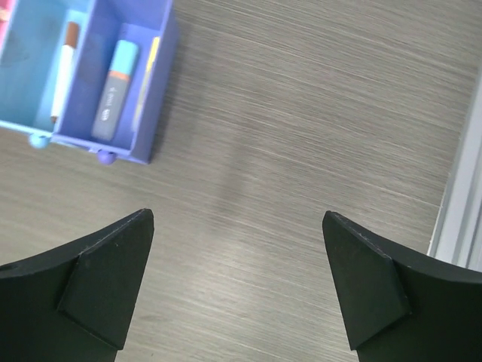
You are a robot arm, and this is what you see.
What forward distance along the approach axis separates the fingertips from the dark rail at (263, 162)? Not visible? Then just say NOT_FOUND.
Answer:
NOT_FOUND
Can the camera see the metal frame rail right now? Answer yes or no.
Answer:
Yes
